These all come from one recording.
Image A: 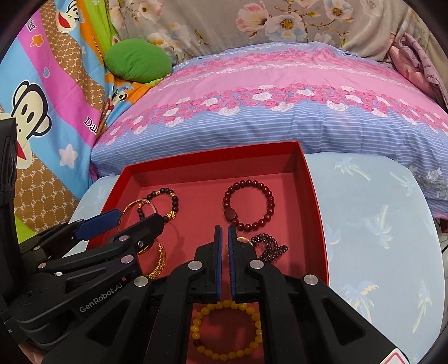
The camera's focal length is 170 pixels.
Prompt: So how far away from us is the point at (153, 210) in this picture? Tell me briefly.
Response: 227 millimeters or so.

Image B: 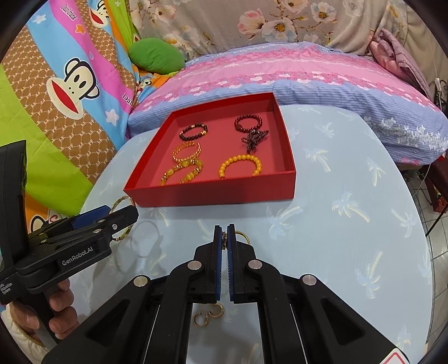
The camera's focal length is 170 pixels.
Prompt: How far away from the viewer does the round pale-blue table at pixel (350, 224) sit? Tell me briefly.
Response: 164 millimeters or so.

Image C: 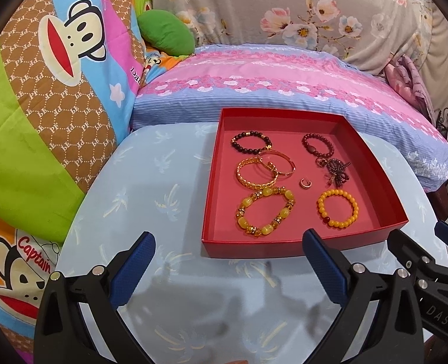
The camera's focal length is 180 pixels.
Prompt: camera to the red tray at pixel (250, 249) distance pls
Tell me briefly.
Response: Estimated at 153 millimeters.

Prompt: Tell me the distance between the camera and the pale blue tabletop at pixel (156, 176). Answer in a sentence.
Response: That's 270 millimeters.

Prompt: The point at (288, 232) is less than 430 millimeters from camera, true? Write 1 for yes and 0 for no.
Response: 1

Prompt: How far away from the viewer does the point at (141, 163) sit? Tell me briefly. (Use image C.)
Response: Roughly 293 millimeters from the viewpoint.

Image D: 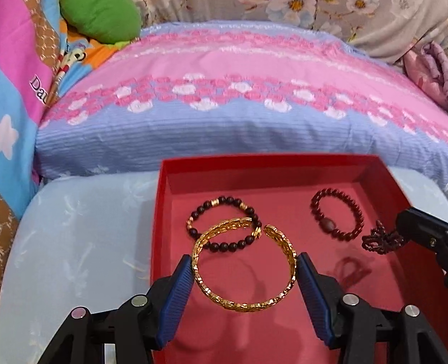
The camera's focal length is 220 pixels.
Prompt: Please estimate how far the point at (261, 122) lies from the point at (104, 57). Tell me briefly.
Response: Best guess: 496 millimeters.

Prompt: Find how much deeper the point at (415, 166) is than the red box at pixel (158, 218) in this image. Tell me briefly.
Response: By about 139 millimeters.

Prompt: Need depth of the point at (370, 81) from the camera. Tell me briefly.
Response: Depth: 490 millimeters.

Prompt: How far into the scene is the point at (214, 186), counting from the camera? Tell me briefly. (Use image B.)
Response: Depth: 201 millimeters.

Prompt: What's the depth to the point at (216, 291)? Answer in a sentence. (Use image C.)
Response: The camera is 159 millimeters from the point at (216, 291).

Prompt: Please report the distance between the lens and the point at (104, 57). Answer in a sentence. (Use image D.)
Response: It's roughly 466 millimeters from the lens.

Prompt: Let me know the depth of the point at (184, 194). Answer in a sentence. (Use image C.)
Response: I'd say 244 millimeters.

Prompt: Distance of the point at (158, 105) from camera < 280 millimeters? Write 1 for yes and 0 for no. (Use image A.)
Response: 0

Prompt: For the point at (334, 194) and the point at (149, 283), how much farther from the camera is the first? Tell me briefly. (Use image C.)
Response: 60 millimeters farther.

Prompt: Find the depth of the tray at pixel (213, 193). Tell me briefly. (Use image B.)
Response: Approximately 213 millimeters.

